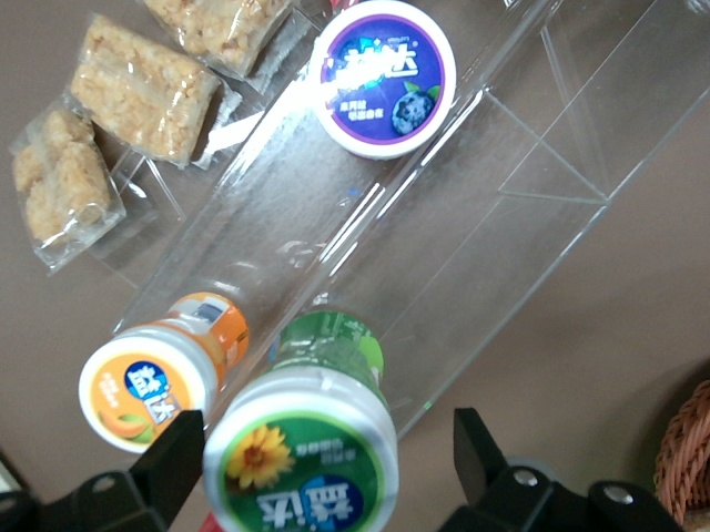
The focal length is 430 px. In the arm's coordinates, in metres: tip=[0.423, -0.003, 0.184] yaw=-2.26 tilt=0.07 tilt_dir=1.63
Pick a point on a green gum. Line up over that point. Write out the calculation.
Green gum: pixel (302, 458)
Spot straight below the gripper: (333, 413)
Gap right in the image: about -0.003 m
Gap up in the image: about 0.008 m, after correcting for the viewing angle (in raw pixels, the point is below the landing spot)
Image right, in the arm's axes = (cos(yaw), sin(yaw)) = (cos(-2.26), sin(-2.26)) = (-0.636, -0.772)
Image up, in the arm's axes = (-sin(yaw), cos(yaw)) = (0.772, -0.636)
Move = gap right * image right + gap up * image up = -0.003 * (-0.636, -0.772) + 0.008 * (0.772, -0.636) = (0.008, -0.003) m
Target = tip + move = (0.423, -0.003) + (0.008, -0.003) = (0.431, -0.006) m
Distance to move = sqrt(0.008^2 + (-0.003)^2) = 0.009 m
Lined up to begin with (within 0.02 m)? 0.009 < 0.02, so yes
